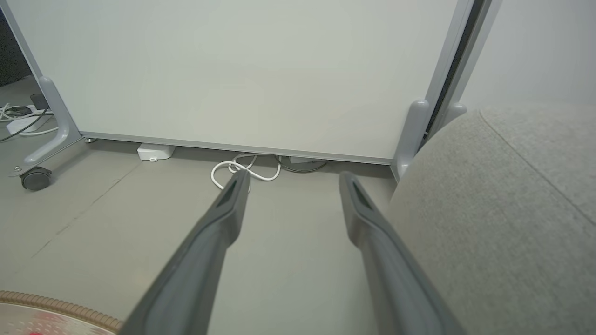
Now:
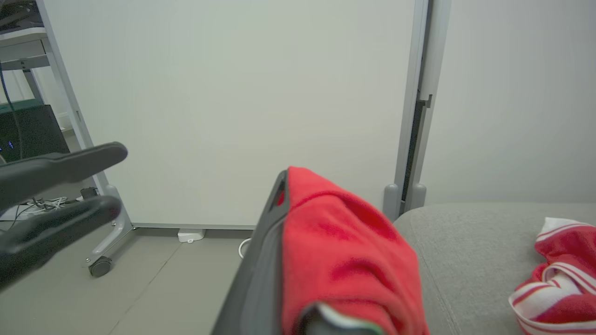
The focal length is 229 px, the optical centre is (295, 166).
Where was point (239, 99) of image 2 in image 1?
out of view
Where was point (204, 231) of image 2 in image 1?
[171, 149]
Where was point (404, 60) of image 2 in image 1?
out of view
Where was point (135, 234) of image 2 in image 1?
[89, 147]
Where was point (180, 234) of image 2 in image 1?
[141, 150]
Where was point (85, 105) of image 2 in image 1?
out of view
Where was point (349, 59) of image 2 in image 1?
out of view
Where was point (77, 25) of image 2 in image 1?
out of view
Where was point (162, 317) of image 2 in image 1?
[102, 242]
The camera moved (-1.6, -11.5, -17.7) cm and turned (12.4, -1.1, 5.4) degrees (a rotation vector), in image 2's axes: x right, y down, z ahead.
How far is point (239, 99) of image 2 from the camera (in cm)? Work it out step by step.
Match in image 1: out of view, so can't triangulate
Estimated depth ≈ 62.9 cm
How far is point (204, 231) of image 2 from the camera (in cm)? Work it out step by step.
Match in image 1: (171, 149)
Lens distortion: small
Corrected for the turn = (171, 149) rotated by (-12.4, 1.1, -5.4) degrees = (176, 210)
Shift in x = 176 - 204 = -28 px
Pixels from centre = 176 - 295 = -119 px
Depth = (focal length * move right - pixels from centre * move ahead) / shift = (229 * (-1.6) - (-119) * (-17.7)) / (-28) = (-366.4 - 2106.3) / (-28) = -2472.7 / (-28) = 88.3 cm
